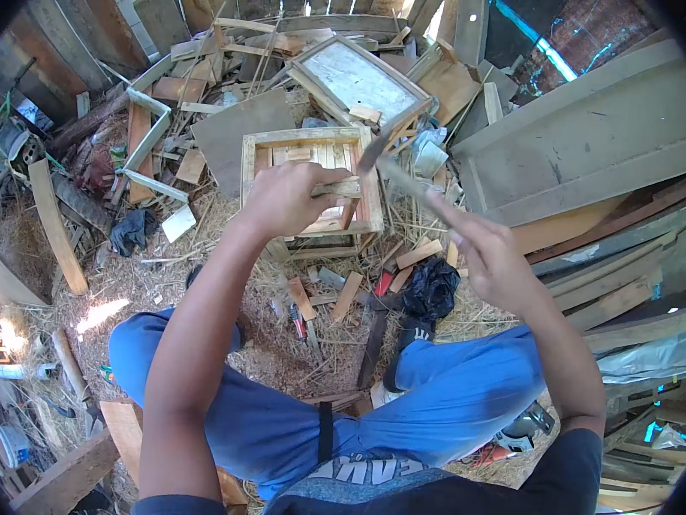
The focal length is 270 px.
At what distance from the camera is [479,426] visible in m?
0.348

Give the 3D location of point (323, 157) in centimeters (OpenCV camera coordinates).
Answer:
(-4.3, -22.6, 57.1)

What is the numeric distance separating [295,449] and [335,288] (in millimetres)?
463

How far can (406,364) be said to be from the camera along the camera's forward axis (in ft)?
2.208

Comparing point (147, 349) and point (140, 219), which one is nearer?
point (147, 349)

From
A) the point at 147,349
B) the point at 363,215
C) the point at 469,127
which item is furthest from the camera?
the point at 469,127

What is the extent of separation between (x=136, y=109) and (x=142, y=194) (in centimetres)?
39.3

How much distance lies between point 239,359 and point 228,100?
94.2 cm

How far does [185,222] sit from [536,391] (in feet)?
3.374

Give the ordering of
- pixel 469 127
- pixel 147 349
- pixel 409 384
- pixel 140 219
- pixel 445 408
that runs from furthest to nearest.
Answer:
pixel 469 127 → pixel 140 219 → pixel 409 384 → pixel 445 408 → pixel 147 349

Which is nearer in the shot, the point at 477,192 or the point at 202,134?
the point at 202,134

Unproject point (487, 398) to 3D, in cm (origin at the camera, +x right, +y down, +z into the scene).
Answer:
(25.5, 24.4, 36.6)

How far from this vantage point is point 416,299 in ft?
2.219

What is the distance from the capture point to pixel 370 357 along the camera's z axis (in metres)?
0.738

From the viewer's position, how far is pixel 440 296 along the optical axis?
29.71 inches

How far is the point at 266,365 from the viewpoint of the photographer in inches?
28.66

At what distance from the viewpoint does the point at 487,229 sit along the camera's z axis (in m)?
0.241

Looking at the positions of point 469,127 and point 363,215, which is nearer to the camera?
point 363,215

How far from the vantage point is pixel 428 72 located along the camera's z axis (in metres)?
0.771

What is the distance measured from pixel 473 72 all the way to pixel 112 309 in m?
1.484

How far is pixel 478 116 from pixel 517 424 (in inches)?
43.89

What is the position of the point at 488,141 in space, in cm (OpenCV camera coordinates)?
(49.7, -39.7, 74.2)

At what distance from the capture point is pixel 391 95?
23.91 inches
